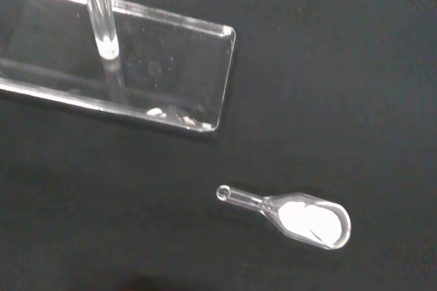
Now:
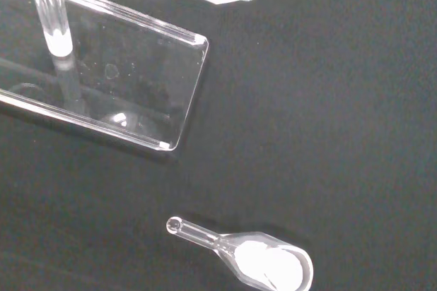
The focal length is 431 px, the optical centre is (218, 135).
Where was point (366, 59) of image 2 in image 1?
[381, 31]
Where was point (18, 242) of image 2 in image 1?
[95, 217]
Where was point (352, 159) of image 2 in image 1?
[377, 123]
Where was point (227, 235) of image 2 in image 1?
[270, 197]
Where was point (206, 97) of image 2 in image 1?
[238, 80]
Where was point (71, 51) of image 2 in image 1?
[118, 54]
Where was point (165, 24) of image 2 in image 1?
[195, 20]
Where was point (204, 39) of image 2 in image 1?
[231, 29]
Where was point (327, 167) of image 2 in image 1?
[354, 132]
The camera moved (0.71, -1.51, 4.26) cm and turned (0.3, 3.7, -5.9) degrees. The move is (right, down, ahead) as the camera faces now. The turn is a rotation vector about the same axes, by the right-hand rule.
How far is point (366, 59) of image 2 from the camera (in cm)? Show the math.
Match in image 1: (381, 31)
Lens distortion: small
With the camera's turn undone = (381, 31) rotated by (-0.3, -3.7, 5.9) degrees = (359, 51)
Parallax in y = 51 - 59 = -8 px, too small to triangulate
Estimated depth ≈ 37.5 cm
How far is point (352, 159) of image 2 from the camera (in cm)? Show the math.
Match in image 1: (377, 123)
Lens distortion: small
With the camera's turn undone = (377, 123) rotated by (-0.3, -3.7, 5.9) degrees = (346, 140)
Parallax in y = 140 - 159 = -19 px
Pixels from centre = 140 - 135 = 5 px
Depth = (focal length * move down - pixels from centre * move ahead) / parallax = (431 * (-1.51) - 5 * 4.26) / (-19) = (-650.81 - 21.3) / (-19) = -672.11 / (-19) = 35.4 cm
